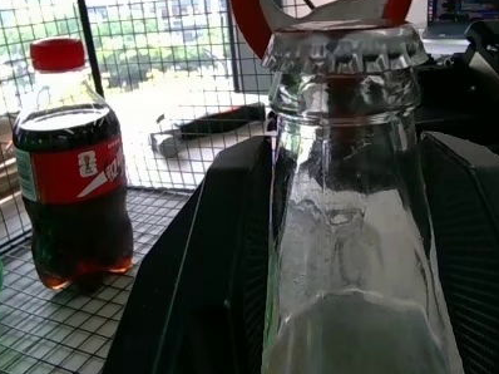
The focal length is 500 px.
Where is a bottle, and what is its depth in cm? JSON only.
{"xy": [68, 142], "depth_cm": 28.5}
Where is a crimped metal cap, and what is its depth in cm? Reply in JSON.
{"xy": [341, 45], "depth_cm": 8.8}
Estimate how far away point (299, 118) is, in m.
0.094
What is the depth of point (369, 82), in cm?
8.9
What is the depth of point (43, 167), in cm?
28.4
